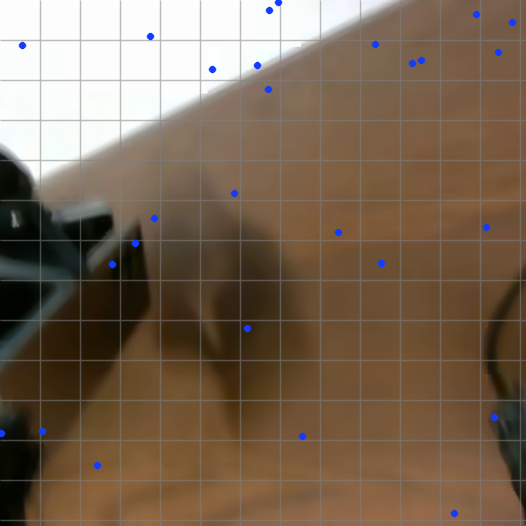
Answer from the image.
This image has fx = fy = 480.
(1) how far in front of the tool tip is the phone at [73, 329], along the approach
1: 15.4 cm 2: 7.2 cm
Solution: 1
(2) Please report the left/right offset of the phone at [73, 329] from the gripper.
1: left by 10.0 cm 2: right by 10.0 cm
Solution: 1
